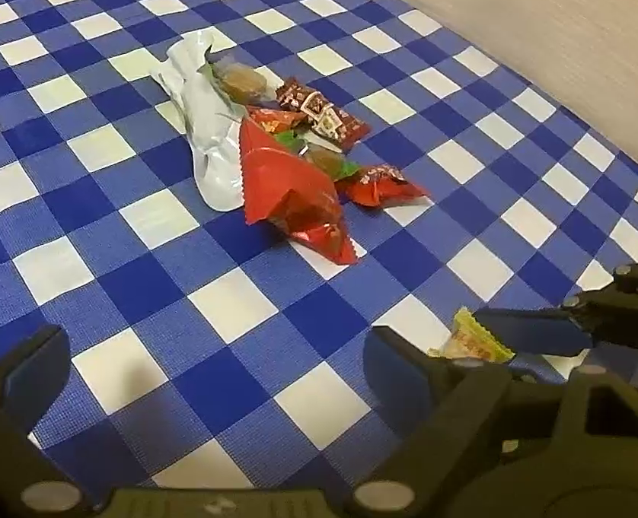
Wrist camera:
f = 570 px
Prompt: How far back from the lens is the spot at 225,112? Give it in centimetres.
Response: 26.8 centimetres.

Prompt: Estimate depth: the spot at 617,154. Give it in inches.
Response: 14.4 inches.

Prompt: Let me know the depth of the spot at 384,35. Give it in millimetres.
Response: 392 millimetres.

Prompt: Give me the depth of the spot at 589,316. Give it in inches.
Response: 7.8 inches.

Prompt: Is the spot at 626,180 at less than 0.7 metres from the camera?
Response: Yes.

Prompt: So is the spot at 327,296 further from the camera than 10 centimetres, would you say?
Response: Yes.

